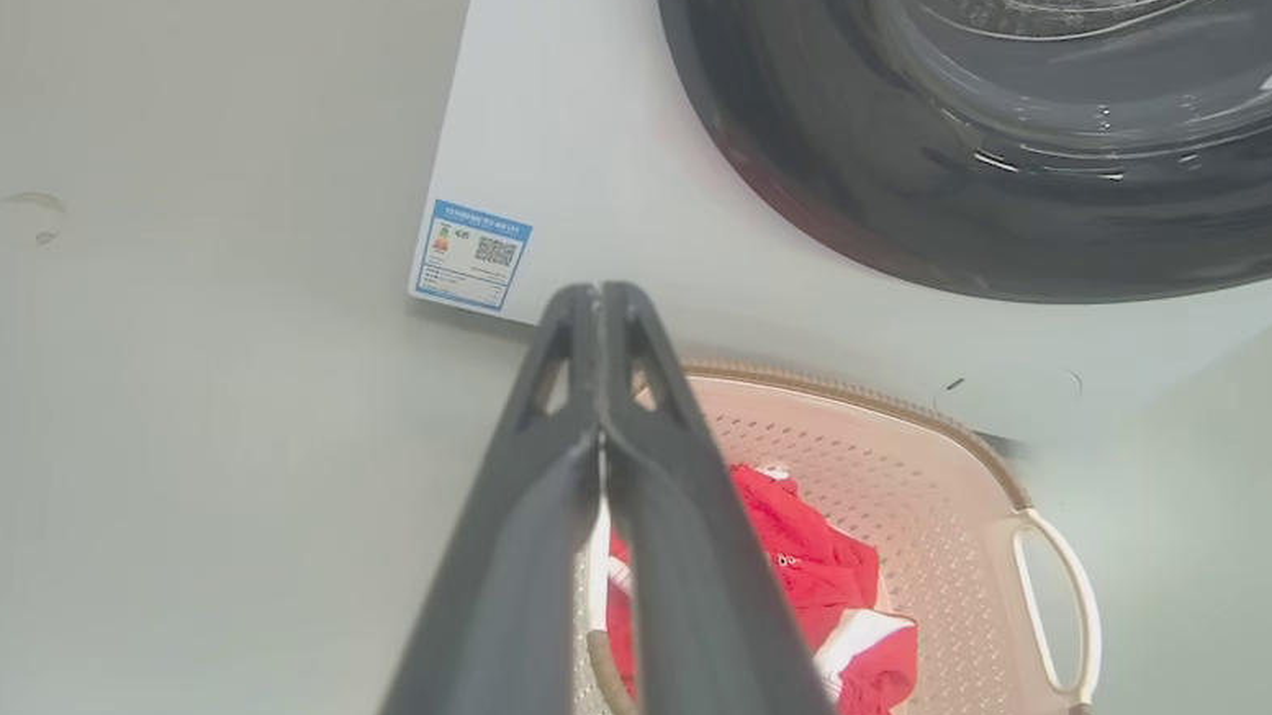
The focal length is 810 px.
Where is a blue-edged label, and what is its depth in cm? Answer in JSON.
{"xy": [470, 242], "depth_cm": 57.7}
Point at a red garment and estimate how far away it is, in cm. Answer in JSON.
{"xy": [827, 566], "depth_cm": 54.2}
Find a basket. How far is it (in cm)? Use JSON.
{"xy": [914, 488], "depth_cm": 58.7}
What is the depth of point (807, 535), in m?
0.551
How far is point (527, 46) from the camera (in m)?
0.440
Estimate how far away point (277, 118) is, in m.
0.732
